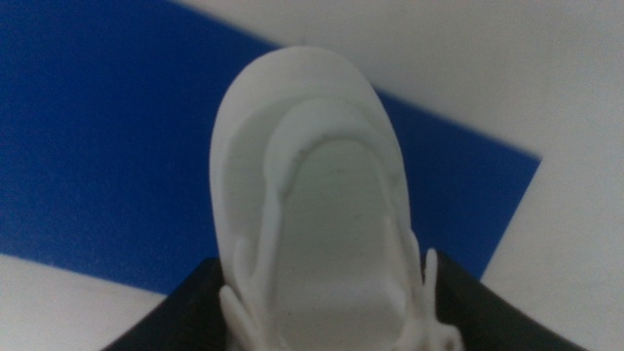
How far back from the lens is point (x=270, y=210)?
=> 14.5 centimeters
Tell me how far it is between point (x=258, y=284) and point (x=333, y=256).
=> 2.6 centimeters
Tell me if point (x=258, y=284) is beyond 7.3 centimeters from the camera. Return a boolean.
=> true
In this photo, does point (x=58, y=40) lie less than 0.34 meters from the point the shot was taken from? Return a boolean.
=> true
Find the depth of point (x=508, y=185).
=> 17.4 centimeters
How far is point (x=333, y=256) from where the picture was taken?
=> 14.6 centimeters
